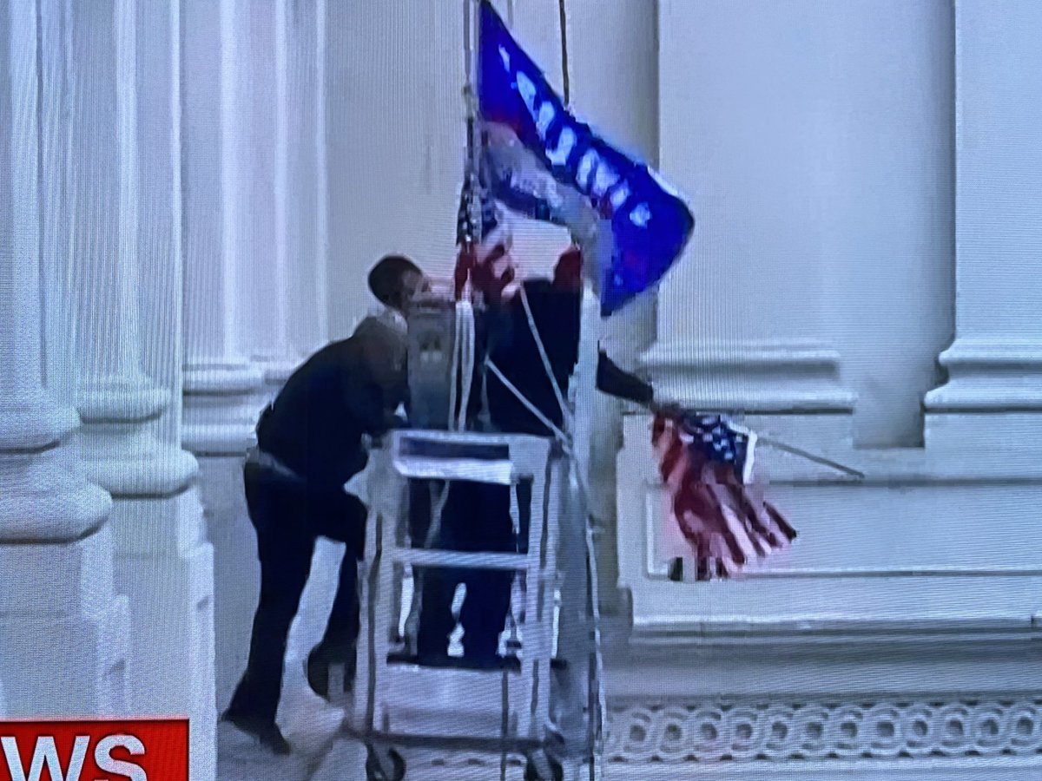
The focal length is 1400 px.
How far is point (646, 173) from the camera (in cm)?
479.2
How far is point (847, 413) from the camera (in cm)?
486.0
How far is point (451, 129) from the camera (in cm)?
483.9
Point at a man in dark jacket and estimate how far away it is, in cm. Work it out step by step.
Position in the image: (318, 489)
Edge pixels: (255, 735), (380, 260)
Apparent size = √((380 − 255)² + (735 − 260)²) = 491 px
Actual size ≈ 170.6 cm
Depth = focal length × actual size / apparent size = 1400 × 170.6 / 491 = 486.4 cm
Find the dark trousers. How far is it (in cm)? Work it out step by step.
Position in the image: (288, 578)
Edge pixels: (272, 722), (309, 488)
Apparent size = √((309 − 272)² + (722 − 488)²) = 237 px
Actual size ≈ 82.6 cm
Depth = focal length × actual size / apparent size = 1400 × 82.6 / 237 = 487.9 cm
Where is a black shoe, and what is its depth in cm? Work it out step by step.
Position in the image: (260, 731)
Edge pixels: (224, 712), (292, 750)
Apparent size = √((292 − 224)² + (750 − 712)²) = 78 px
Actual size ≈ 27.5 cm
Depth = focal length × actual size / apparent size = 1400 × 27.5 / 78 = 493.6 cm
